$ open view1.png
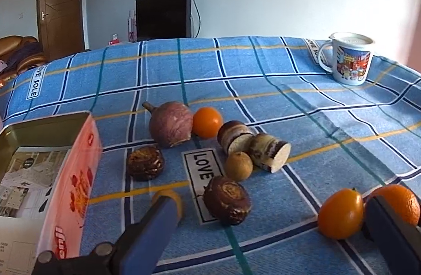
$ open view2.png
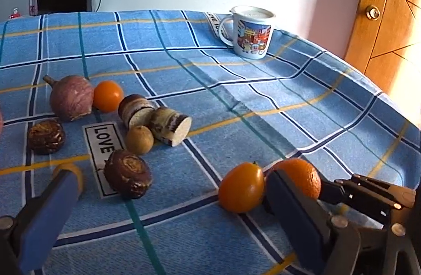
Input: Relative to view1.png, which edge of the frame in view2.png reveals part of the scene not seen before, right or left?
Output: Right
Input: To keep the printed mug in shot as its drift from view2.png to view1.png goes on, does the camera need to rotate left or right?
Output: Right
